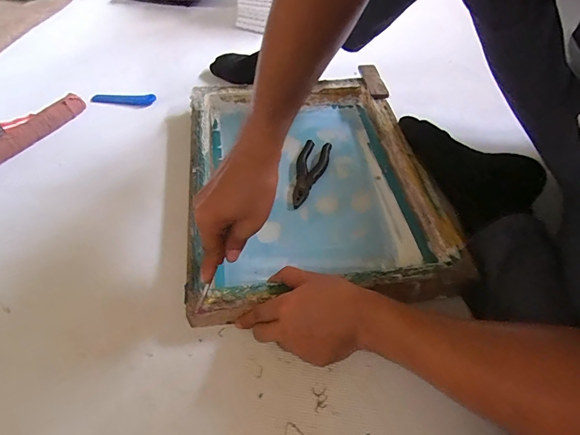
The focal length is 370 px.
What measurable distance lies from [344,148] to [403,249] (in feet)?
0.69

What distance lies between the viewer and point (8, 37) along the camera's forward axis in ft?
3.16

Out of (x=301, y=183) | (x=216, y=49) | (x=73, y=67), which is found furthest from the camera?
(x=216, y=49)

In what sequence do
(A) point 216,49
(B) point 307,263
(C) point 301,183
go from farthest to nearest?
(A) point 216,49
(C) point 301,183
(B) point 307,263

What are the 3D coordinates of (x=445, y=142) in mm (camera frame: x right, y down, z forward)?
(242, -117, 577)

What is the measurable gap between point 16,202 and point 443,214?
0.64 metres

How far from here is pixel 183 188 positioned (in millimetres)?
594

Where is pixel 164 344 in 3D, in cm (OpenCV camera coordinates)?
(-14.5, 14.6, 43.6)

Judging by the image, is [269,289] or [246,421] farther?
[269,289]

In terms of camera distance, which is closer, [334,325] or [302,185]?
[334,325]

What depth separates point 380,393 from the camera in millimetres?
405

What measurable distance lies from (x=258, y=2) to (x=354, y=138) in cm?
48.7

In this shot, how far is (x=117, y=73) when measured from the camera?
32.25 inches

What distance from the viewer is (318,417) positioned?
0.39 m

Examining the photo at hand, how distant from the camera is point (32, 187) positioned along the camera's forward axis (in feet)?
1.95

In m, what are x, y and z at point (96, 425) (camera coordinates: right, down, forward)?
(-0.190, 0.203, 0.373)

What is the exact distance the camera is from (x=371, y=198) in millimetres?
581

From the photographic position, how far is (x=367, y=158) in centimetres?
63.7

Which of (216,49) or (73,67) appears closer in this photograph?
(73,67)

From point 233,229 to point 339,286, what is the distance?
128 mm

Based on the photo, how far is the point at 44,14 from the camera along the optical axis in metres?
1.06

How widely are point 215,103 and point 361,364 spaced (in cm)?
50.5

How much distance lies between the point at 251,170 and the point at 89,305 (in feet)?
0.95
